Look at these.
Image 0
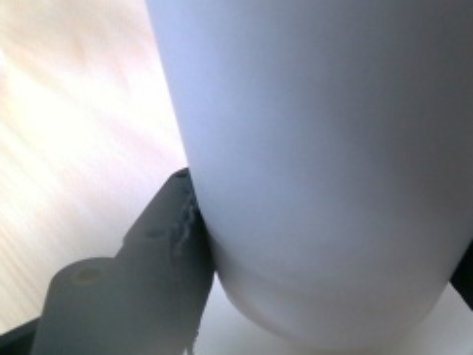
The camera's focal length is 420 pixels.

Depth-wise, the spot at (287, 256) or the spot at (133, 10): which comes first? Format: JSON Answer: {"answer": "spot at (287, 256)"}
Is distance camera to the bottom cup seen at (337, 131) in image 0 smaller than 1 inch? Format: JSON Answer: {"answer": false}
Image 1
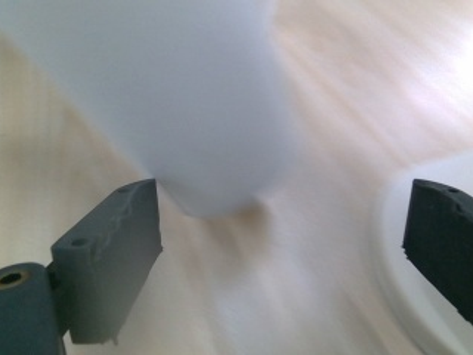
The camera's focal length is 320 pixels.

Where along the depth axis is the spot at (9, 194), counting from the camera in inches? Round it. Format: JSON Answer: {"answer_in": 6}
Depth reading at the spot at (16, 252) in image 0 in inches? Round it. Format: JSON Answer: {"answer_in": 6}
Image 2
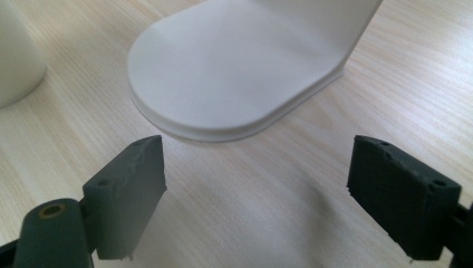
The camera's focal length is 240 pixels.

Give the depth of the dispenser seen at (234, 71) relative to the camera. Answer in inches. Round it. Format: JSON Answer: {"answer_in": 6}
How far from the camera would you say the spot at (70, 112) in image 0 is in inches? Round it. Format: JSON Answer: {"answer_in": 8}
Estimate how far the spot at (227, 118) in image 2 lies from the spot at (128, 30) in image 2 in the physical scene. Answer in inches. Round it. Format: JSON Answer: {"answer_in": 4}
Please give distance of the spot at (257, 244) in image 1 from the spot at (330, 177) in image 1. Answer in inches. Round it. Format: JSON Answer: {"answer_in": 2}
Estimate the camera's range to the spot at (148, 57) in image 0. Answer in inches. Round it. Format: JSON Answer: {"answer_in": 9}
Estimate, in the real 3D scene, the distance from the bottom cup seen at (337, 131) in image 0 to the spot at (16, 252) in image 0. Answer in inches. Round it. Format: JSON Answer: {"answer_in": 6}
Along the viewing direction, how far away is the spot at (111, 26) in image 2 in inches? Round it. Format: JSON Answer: {"answer_in": 7}
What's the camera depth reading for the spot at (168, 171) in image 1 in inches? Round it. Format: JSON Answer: {"answer_in": 5}
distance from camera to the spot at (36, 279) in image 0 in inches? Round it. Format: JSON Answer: {"answer_in": 6}
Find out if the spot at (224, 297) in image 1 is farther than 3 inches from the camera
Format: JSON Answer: {"answer": true}
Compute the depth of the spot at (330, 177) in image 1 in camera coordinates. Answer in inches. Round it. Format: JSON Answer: {"answer_in": 6}
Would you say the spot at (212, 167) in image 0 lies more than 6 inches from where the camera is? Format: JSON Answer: {"answer": false}
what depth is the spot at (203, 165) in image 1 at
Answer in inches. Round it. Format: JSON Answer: {"answer_in": 5}
